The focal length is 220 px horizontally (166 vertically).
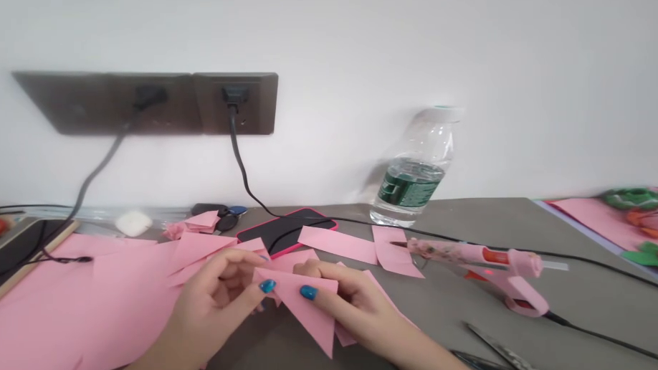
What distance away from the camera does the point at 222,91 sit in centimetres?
20.2

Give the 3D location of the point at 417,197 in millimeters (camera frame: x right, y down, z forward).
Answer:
(108, 22, 343)

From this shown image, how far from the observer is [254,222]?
34.1 cm

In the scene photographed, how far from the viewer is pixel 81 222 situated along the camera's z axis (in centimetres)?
24.9

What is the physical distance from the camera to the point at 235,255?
0.626ft

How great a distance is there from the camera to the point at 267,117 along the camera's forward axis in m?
0.25

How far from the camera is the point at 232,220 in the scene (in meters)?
0.33

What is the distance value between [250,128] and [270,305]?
0.26 meters

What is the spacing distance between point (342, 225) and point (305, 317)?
0.623 feet

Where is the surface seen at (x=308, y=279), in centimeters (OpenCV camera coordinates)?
(-1.7, 11.0, 19.9)

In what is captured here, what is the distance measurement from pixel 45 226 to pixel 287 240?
16.87 inches

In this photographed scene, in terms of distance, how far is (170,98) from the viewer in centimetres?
19.5

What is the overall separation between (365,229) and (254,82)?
299 millimetres

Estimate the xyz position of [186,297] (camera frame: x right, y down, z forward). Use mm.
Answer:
(-115, 126, 160)

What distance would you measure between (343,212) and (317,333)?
0.24m

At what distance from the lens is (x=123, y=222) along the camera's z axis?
25.5 centimetres

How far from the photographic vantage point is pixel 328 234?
0.34m
